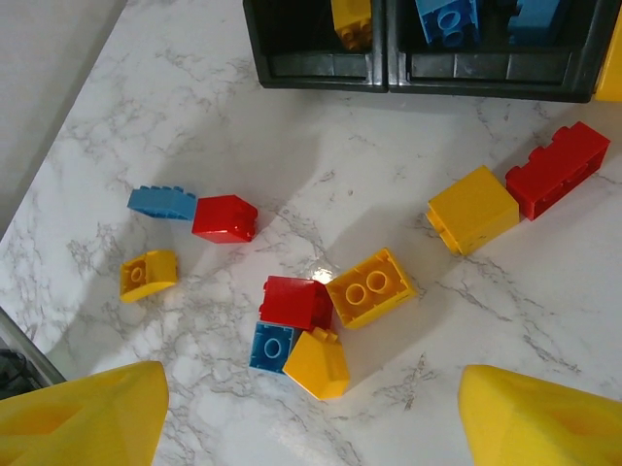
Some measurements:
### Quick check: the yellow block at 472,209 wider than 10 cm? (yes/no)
No.

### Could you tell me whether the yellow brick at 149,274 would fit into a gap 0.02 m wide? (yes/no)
No.

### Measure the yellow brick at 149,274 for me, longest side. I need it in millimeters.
57 mm.

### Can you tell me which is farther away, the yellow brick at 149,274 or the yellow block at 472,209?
The yellow brick.

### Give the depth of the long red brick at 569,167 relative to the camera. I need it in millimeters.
198 mm.

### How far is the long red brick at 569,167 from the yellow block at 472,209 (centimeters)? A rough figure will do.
5 cm.

